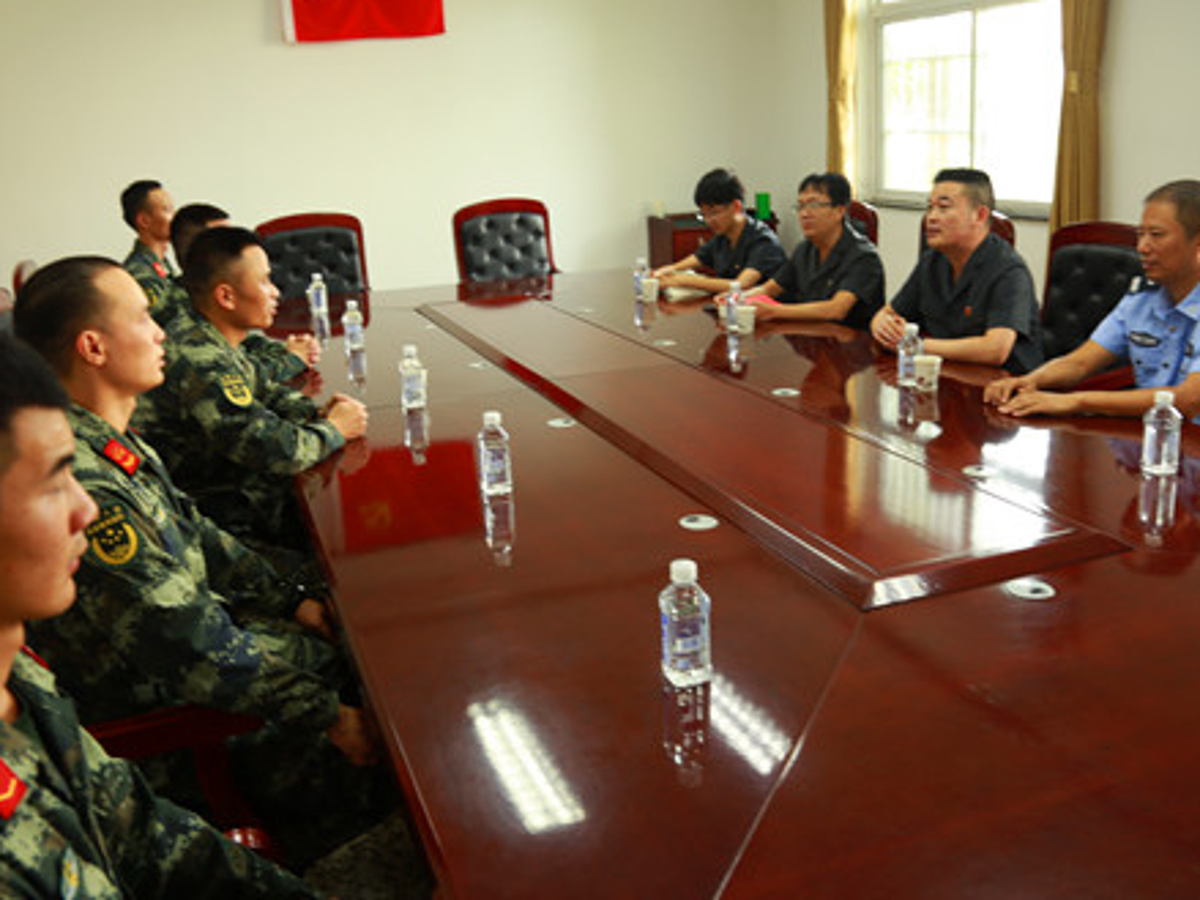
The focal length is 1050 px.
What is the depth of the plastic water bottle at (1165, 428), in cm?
190.3
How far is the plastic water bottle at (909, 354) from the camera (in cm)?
265.2
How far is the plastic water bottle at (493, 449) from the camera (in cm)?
198.9
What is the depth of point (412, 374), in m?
2.688
